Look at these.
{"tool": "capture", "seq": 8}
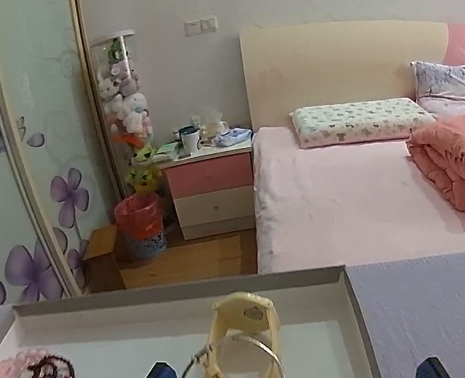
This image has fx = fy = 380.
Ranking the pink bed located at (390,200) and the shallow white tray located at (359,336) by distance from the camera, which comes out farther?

The pink bed

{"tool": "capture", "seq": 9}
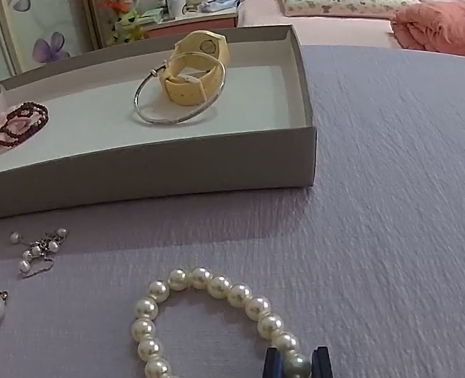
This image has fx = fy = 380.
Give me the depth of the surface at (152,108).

29 centimeters

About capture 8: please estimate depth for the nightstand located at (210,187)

193 centimeters

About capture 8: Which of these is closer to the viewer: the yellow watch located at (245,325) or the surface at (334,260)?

The yellow watch located at (245,325)

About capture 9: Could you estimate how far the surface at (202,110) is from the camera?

26 centimeters

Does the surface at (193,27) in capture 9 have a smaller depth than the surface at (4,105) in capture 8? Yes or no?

No

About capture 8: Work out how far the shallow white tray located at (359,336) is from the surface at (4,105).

152 centimeters

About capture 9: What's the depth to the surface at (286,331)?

13 centimeters

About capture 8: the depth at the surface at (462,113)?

168 centimeters

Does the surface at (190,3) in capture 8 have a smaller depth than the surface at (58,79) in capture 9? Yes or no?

No

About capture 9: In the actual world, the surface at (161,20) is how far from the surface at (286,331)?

196 centimeters

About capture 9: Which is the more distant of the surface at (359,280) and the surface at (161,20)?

The surface at (161,20)

